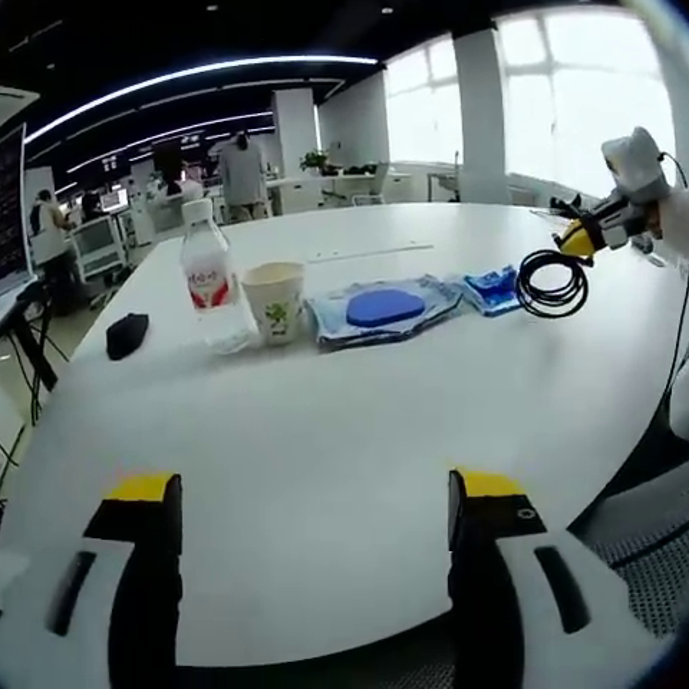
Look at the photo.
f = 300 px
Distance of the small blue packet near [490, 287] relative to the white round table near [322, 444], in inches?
roughly 13.7 in
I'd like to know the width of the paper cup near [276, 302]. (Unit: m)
roughly 0.056 m
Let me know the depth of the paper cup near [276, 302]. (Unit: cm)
roughly 31.8 cm
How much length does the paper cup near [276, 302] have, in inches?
roughly 3.8 in
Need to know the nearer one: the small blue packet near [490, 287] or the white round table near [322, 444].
the white round table
